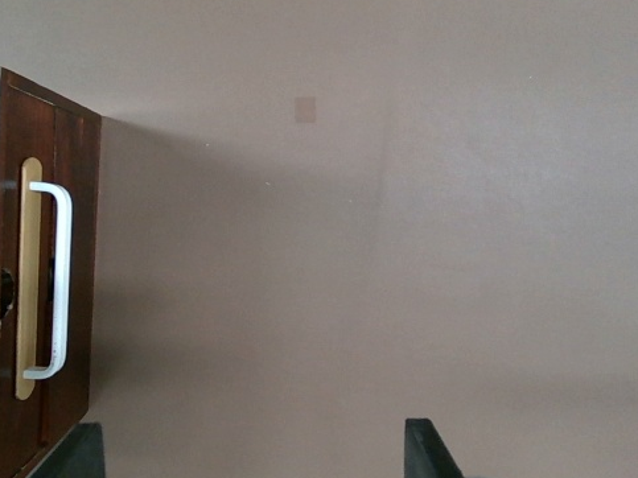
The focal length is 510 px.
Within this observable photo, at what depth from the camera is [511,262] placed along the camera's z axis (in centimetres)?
61.5

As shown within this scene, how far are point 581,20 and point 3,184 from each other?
0.62 metres

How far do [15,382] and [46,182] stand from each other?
0.565 ft

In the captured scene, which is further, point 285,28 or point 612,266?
point 612,266

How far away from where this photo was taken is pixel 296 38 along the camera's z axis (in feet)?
1.89

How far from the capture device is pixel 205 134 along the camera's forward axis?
57.6 cm

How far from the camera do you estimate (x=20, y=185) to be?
40.1 cm

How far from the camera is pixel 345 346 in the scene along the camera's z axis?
608mm

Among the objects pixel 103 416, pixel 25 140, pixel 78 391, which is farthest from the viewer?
pixel 103 416

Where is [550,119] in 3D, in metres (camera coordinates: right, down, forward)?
(0.265, -0.138, 0.603)

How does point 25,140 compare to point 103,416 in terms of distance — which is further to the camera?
point 103,416

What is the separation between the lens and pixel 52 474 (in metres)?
0.12

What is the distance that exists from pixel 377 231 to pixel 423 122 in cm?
13.6

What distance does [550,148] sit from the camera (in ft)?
1.99

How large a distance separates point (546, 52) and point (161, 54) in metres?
0.43

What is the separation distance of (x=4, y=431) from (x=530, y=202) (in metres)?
0.58

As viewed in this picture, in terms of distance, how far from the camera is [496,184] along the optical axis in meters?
0.60

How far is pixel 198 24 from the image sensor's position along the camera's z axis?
0.56m

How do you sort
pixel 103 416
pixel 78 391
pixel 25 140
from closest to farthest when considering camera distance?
pixel 25 140 → pixel 78 391 → pixel 103 416

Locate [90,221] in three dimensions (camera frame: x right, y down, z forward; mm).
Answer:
(-254, -20, 554)

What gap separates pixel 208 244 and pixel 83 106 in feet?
0.69

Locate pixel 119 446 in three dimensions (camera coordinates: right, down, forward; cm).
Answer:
(-23.9, 24.9, 59.7)

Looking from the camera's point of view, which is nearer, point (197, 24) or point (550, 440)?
point (197, 24)
